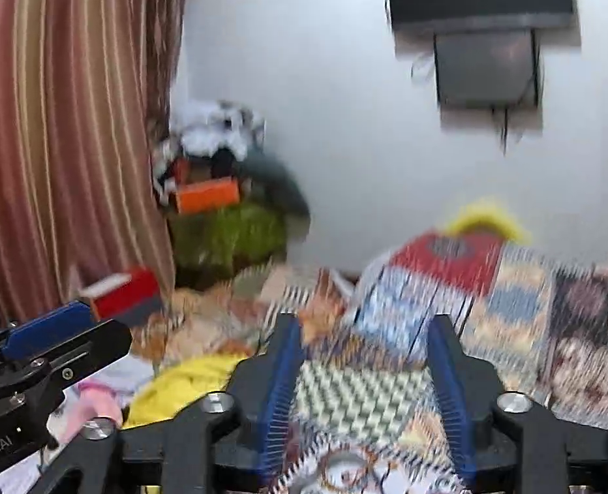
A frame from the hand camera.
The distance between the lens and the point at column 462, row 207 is 1.56m.
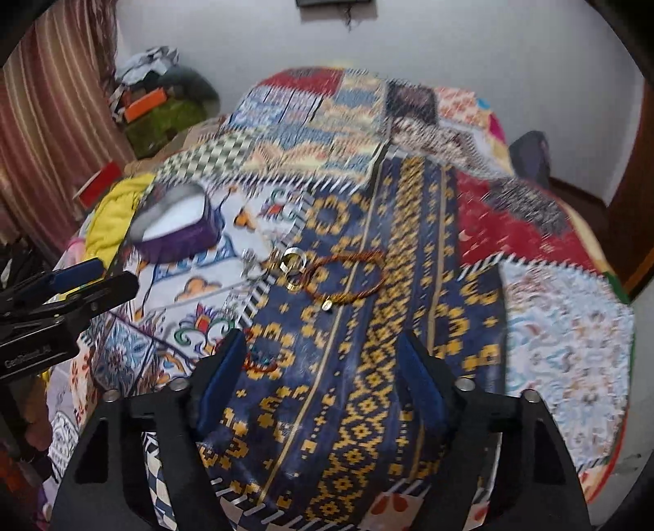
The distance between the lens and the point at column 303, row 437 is 0.12m.
